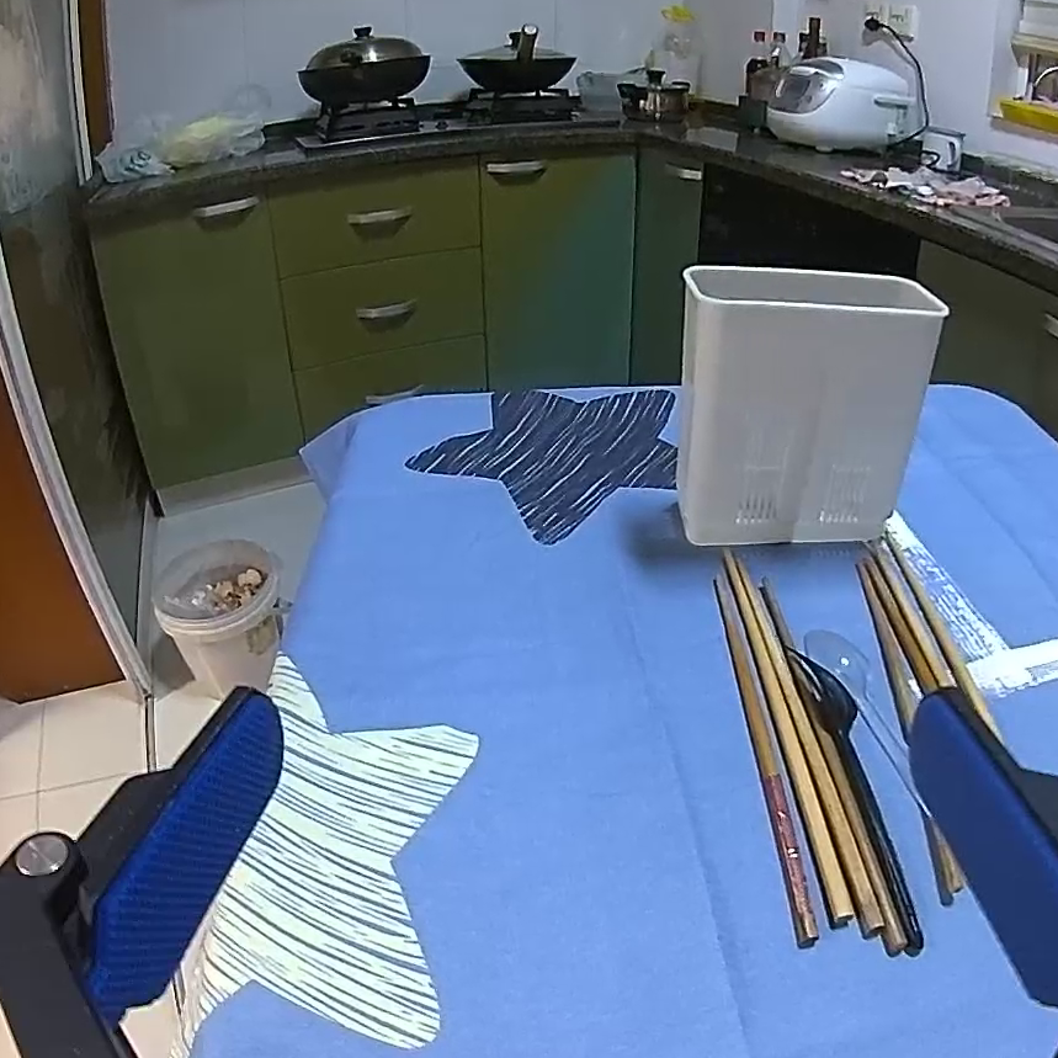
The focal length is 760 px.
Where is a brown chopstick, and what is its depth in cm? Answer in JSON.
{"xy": [740, 654], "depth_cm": 37.8}
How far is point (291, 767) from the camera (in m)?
0.311
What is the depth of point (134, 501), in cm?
148.1
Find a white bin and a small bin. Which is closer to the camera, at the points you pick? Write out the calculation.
White bin: at (802, 370), depth ≈ 39.0 cm
Small bin: at (228, 648), depth ≈ 115.5 cm
Depths: 39.0 < 115.5
Closer to the camera: white bin
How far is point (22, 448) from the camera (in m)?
0.902
